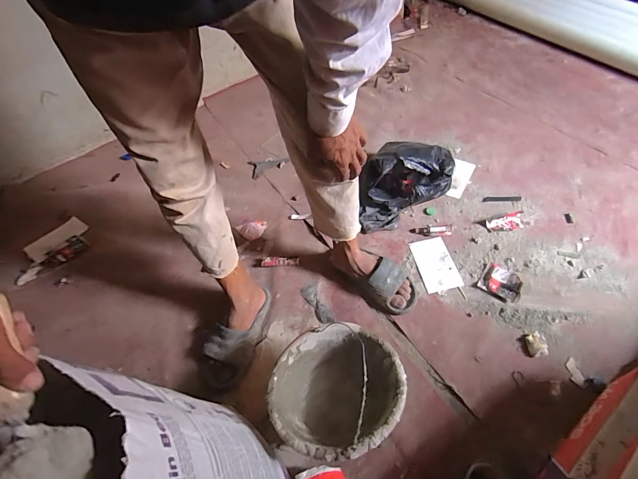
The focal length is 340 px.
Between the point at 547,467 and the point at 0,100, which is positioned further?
the point at 0,100

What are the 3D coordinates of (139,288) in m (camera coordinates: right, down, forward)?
(-0.559, 0.156, 1.110)

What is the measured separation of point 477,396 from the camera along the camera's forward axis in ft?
2.458

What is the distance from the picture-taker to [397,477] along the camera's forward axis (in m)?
0.678

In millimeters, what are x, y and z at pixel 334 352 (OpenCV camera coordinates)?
(38, 250, 747)

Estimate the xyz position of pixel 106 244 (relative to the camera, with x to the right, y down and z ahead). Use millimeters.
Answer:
(-738, 19, 1251)

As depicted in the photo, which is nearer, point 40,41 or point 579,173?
point 579,173

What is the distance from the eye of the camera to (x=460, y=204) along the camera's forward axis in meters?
1.102

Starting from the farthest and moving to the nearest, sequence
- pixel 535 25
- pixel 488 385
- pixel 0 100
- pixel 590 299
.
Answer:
pixel 535 25 > pixel 0 100 > pixel 590 299 > pixel 488 385

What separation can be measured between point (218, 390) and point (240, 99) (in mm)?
1137

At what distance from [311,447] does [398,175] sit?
0.814 m

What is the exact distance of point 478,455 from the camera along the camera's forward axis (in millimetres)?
646

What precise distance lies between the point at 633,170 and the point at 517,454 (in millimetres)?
1027

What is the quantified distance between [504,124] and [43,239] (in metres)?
1.743

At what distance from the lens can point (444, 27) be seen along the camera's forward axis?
1.874m

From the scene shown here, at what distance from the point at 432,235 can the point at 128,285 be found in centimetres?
97.7

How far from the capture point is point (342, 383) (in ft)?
2.343

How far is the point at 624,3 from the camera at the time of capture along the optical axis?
1.610 metres

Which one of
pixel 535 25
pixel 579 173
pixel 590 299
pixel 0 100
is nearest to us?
pixel 590 299

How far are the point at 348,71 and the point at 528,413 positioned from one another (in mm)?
777

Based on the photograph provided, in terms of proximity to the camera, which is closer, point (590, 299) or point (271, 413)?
point (271, 413)

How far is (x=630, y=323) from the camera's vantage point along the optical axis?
0.809 meters

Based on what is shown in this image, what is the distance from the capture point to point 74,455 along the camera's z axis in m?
0.361
